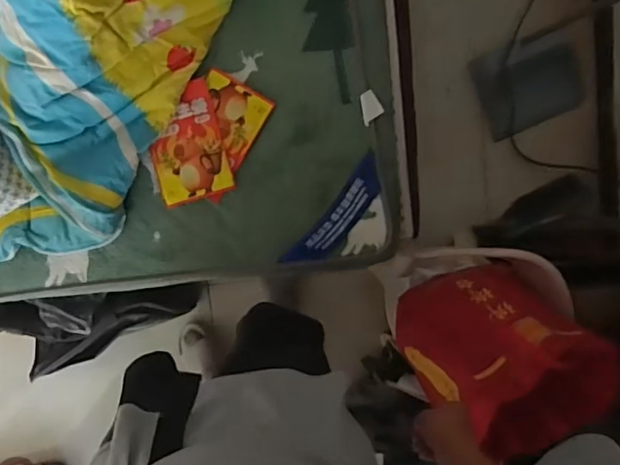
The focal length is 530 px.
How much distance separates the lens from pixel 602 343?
951mm

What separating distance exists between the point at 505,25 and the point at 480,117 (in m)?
0.234

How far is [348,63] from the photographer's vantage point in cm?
97.7

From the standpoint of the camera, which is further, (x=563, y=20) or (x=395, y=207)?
(x=563, y=20)

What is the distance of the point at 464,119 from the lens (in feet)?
4.828

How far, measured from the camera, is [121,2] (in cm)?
83.9

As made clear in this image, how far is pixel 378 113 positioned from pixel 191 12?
1.261 feet

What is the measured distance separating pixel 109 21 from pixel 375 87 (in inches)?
19.02

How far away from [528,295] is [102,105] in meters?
0.951

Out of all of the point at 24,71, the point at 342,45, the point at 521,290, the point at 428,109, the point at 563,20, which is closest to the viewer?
the point at 24,71

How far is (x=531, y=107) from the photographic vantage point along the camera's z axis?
1.400m

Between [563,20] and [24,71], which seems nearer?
[24,71]

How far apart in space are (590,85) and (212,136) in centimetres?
106.3

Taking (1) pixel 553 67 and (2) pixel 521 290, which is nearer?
(2) pixel 521 290

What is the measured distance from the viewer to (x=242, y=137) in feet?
3.281

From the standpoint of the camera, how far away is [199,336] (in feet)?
4.739

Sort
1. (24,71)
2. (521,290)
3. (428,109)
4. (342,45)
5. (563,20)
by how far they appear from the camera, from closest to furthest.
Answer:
1. (24,71)
2. (342,45)
3. (521,290)
4. (563,20)
5. (428,109)

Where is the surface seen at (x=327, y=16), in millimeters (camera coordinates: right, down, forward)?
(31, -395, 975)

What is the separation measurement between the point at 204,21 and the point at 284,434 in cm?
71.2

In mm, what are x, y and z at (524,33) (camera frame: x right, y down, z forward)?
(542, -504, 1365)

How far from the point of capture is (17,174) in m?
0.922

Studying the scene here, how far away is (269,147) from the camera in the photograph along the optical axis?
3.263ft

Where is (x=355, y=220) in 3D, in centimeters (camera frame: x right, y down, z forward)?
(8.7, -2.3, 102.1)
